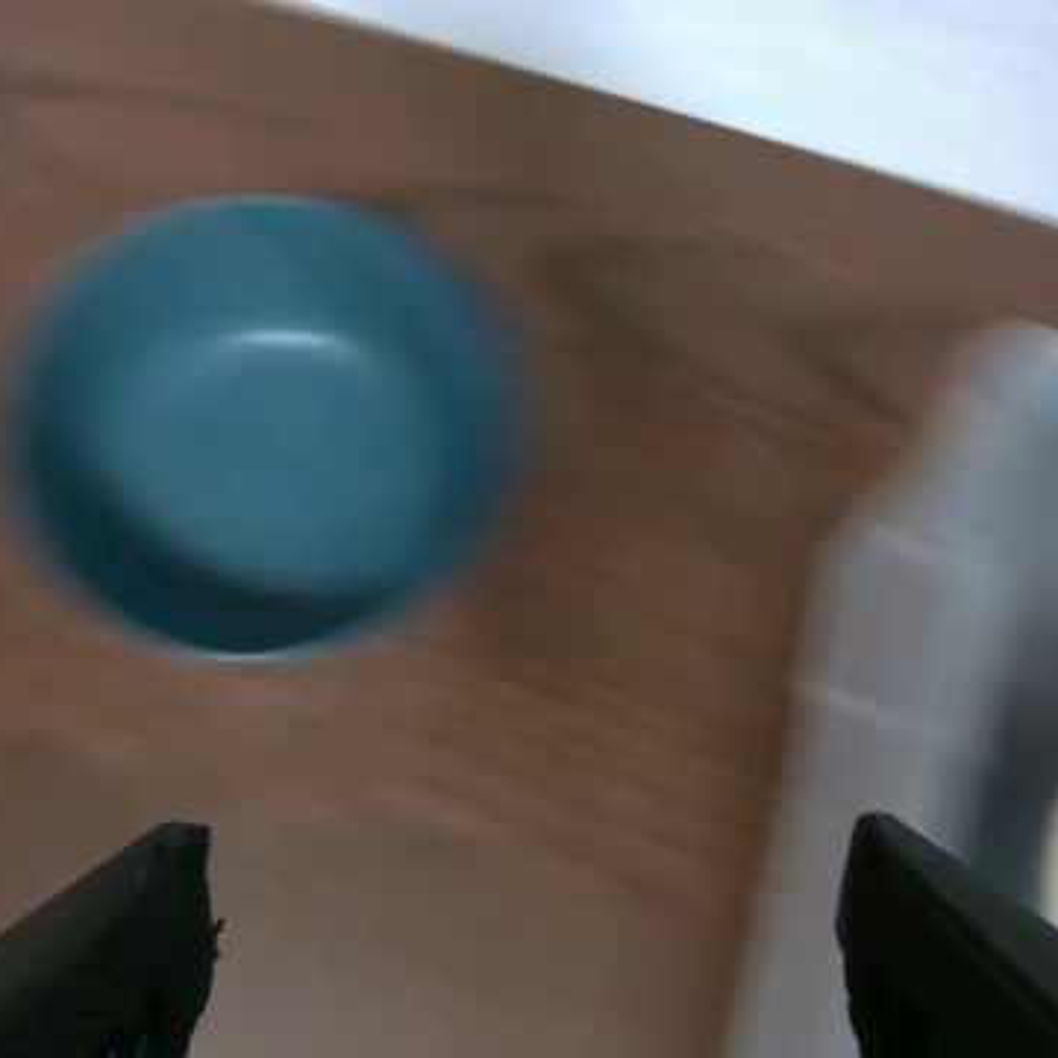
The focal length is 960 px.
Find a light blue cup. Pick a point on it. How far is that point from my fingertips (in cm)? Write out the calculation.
Where the fingertips would meet: pixel (495, 868), depth ≈ 9.5 cm
Light blue cup: pixel (260, 421), depth ≈ 38.1 cm
Ahead = object depth − fingertip depth = 38.1 − 9.5 = 28.6 cm
Right of the fingertips ≈ -9.7 cm
Down from the fingertips ≈ -7.7 cm
Straight-line distance = √(ahead² + right² + down²) = √(28.6² + (-9.7)² + (-7.7)²) = 31.2 cm
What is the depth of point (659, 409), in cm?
40.5
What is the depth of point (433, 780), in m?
0.348
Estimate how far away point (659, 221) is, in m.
0.434
